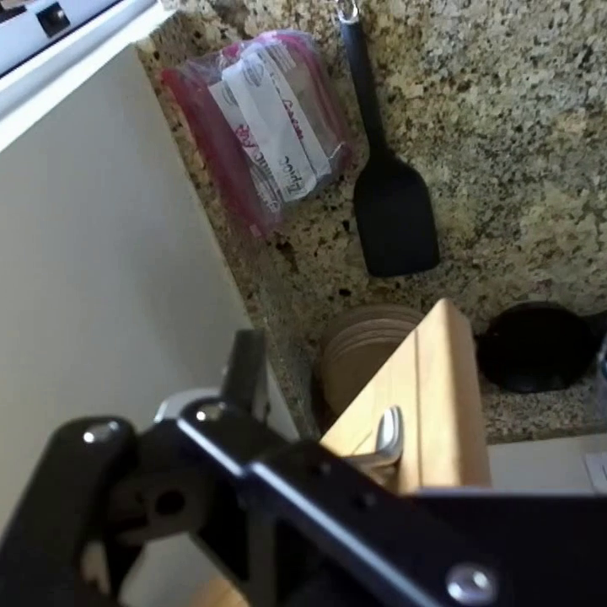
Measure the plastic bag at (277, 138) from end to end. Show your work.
Real span: about 17.4 cm
Opposite edges: (230, 45), (306, 196)
Span in the image = sqrt((306 - 230)^2 + (196 - 45)^2) = 169 px
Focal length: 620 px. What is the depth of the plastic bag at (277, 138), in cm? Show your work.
Distance = focal length * real span / span in the image = 620 * 17.4 / 169 = 63.8 cm
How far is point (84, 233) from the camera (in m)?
0.468
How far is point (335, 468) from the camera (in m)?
0.092
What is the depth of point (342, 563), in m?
0.079
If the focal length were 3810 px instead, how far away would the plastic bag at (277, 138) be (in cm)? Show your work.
Distance = focal length * real span / span in the image = 3810 * 17.4 / 169 = 392.3 cm
